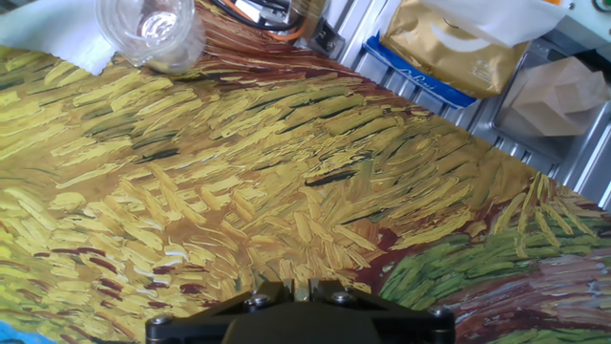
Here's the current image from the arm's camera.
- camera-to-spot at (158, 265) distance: 49.6 centimeters
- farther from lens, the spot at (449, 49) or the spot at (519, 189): The spot at (519, 189)
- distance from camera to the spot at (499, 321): 53.9 centimeters
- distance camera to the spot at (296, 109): 50.3 centimeters
